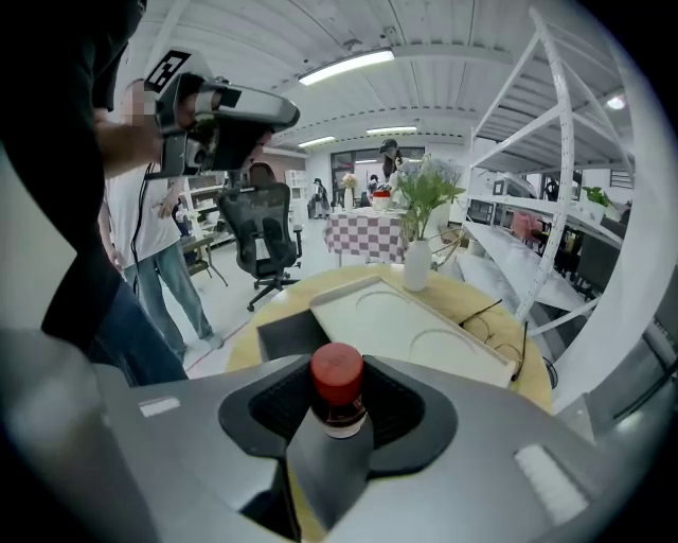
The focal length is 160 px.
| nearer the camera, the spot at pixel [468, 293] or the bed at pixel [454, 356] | Not in frame |
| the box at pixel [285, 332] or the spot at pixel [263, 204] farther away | spot at pixel [263, 204] |
